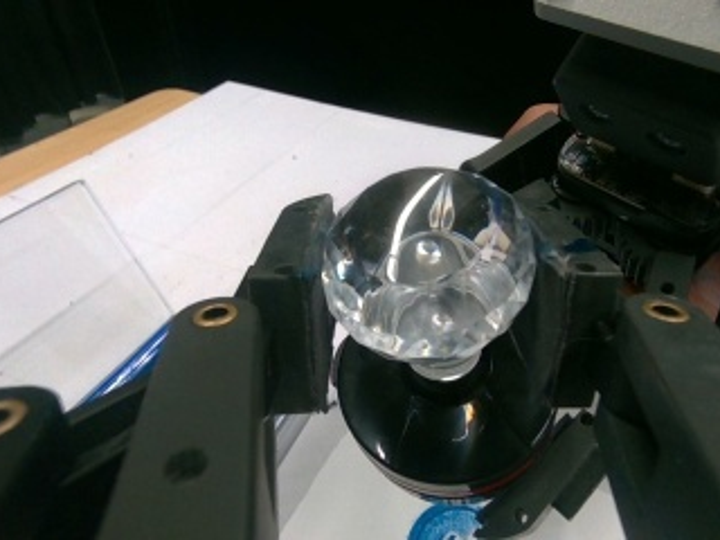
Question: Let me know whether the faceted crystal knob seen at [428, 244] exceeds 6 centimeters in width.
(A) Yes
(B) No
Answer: (B)

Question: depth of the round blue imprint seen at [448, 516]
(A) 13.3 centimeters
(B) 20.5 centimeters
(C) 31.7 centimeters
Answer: (B)

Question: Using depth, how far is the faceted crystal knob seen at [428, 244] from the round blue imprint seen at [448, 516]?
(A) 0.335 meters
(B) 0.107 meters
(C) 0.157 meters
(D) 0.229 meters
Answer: (C)

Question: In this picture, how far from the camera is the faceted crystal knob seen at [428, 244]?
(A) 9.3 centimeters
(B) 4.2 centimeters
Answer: (A)

